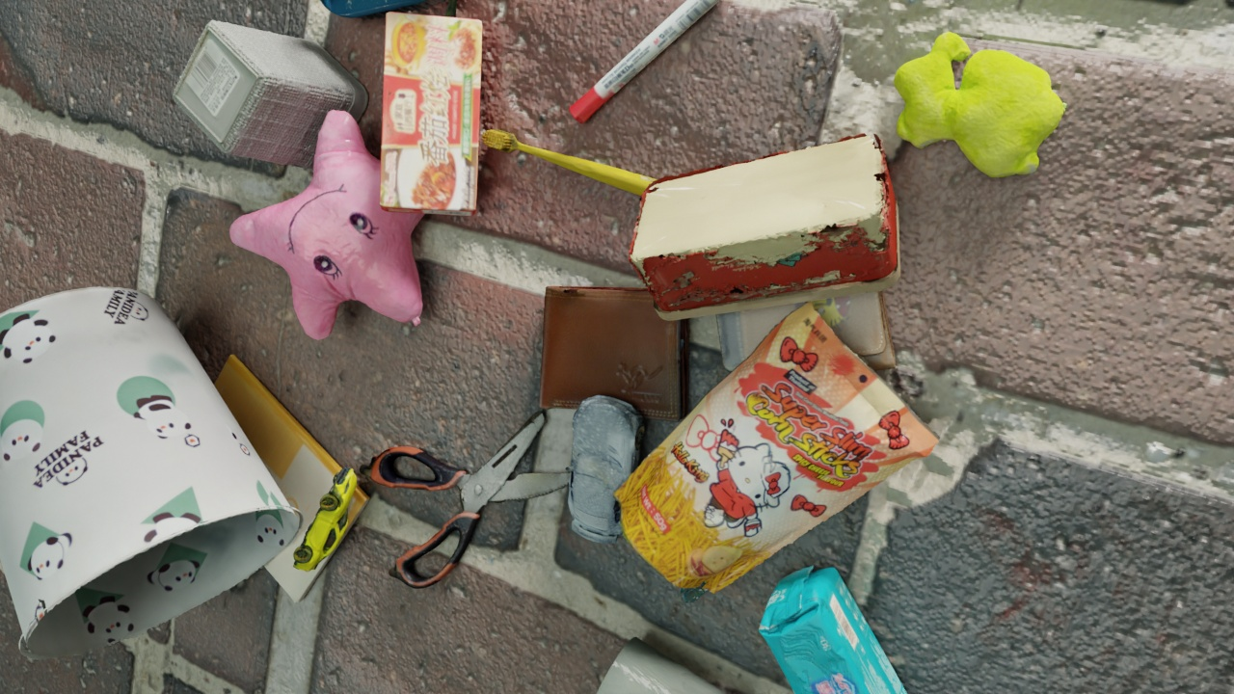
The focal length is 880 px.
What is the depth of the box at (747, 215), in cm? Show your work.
Opposite edges: (630, 263), (897, 205)
Actual span parallel to the image plane ≈ 18.0 cm
Apparent span = sqrt((897 - 630)^2 + (263 - 205)^2) = 273 px
Distance = focal length * actual span / apparent span = 880 * 18.0 / 273 = 58.0 cm
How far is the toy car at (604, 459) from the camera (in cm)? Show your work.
Opposite edges: (609, 396), (596, 542)
Actual span parallel to the image plane ≈ 11.3 cm
Apparent span = sqrt((609 - 596)^2 + (542 - 396)^2) = 147 px
Distance = focal length * actual span / apparent span = 880 * 11.3 / 147 = 67.6 cm
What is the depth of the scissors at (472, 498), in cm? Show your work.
Opposite edges: (370, 465), (545, 422)
Actual span parallel to the image plane ≈ 15.6 cm
Apparent span = sqrt((545 - 370)^2 + (465 - 422)^2) = 180 px
Distance = focal length * actual span / apparent span = 880 * 15.6 / 180 = 76.3 cm
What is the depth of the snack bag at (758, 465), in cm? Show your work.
Opposite edges: (661, 574), (875, 372)
Actual span parallel to the image plane ≈ 20.5 cm
Apparent span = sqrt((875 - 661)^2 + (574 - 372)^2) = 294 px
Distance = focal length * actual span / apparent span = 880 * 20.5 / 294 = 61.4 cm
